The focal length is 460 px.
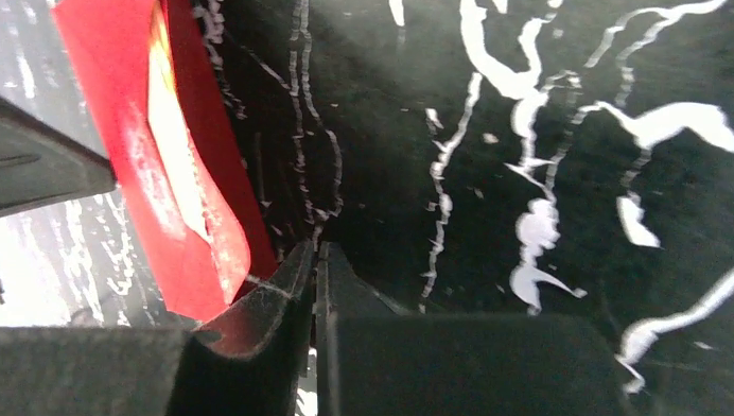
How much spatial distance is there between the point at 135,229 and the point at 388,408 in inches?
10.11

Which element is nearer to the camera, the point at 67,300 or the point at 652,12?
the point at 652,12

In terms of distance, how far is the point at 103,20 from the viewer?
0.175 meters

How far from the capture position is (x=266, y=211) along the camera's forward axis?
0.552 ft

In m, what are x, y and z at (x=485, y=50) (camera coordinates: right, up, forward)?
(0.025, 0.033, 0.098)

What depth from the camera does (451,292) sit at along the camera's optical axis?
13.0cm

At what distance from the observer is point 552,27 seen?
8.9cm

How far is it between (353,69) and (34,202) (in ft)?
0.601

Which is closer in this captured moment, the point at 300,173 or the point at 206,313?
the point at 300,173

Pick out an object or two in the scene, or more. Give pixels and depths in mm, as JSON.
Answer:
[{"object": "envelope", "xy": [127, 53], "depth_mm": 173}]

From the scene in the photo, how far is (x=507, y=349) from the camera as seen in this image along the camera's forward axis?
0.033 meters

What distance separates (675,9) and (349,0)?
67 millimetres

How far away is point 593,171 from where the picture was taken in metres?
0.095

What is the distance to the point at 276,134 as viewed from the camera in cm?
14.8

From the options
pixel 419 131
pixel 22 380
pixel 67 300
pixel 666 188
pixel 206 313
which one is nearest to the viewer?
pixel 22 380

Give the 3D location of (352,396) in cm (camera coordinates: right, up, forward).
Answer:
(-0.1, -1.4, 3.5)

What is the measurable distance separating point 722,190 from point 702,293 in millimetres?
22

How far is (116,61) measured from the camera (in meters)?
0.180
